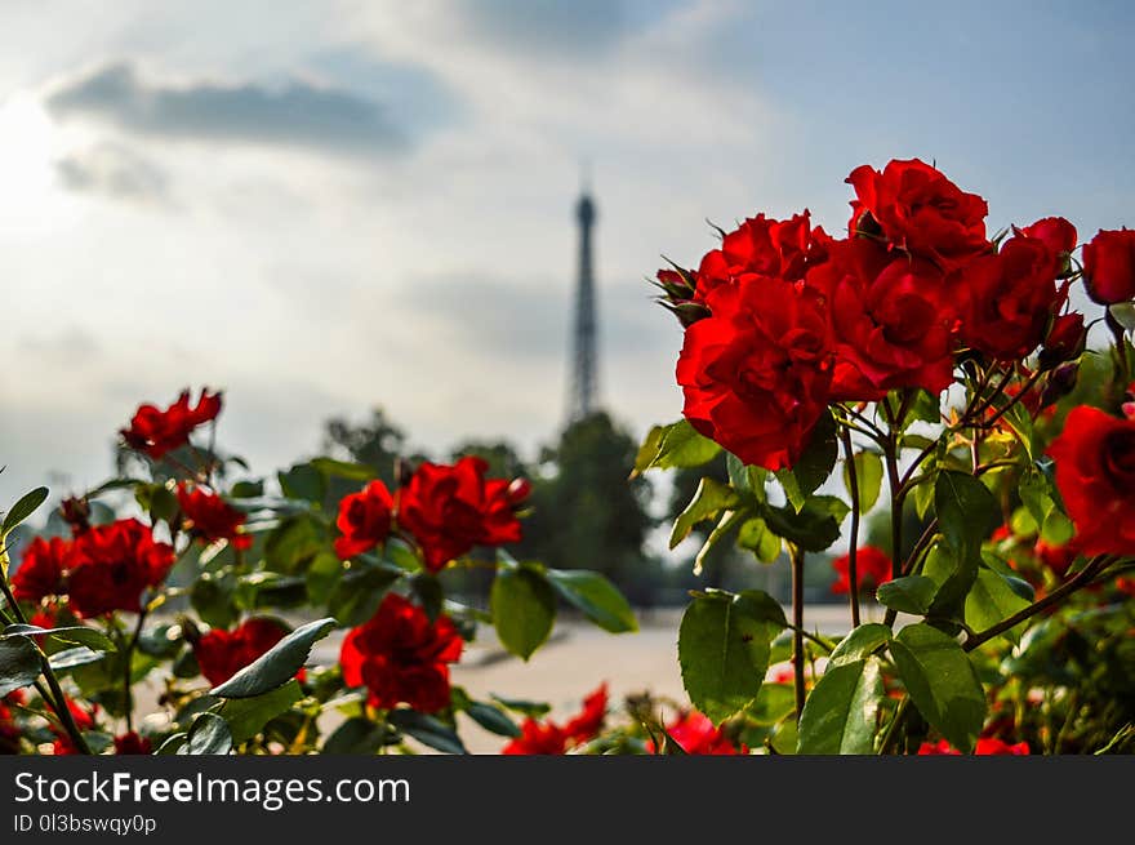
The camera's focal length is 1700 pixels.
Distance, the green leaf seen at <940, 683> to the thorny stem seen at <855, 526>? ~0.121 m
Determine whether the red rose seen at <759, 370> is narrower than 0.03 m. (Y/N) N
How far do you reckon the red flower cluster seen at <859, 310> is from the red rose seen at <759, 370>? ~0.055 m
longest dimension the red flower cluster seen at <859, 310> ~0.198 m
